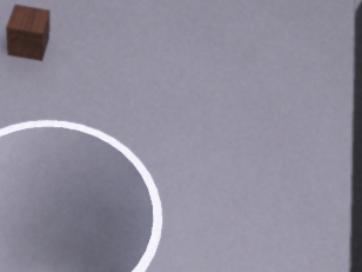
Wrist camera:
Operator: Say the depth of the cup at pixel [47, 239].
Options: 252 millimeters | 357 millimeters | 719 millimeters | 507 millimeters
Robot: 252 millimeters
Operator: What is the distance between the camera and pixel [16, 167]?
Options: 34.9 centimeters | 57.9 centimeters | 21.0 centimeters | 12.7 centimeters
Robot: 21.0 centimeters
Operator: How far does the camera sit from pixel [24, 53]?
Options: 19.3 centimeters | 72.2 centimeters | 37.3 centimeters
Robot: 37.3 centimeters
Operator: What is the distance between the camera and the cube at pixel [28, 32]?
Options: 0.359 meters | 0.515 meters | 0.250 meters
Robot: 0.359 meters
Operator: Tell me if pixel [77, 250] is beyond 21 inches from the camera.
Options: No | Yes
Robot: No
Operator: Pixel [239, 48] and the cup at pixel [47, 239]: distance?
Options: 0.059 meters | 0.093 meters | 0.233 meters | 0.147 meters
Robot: 0.233 meters
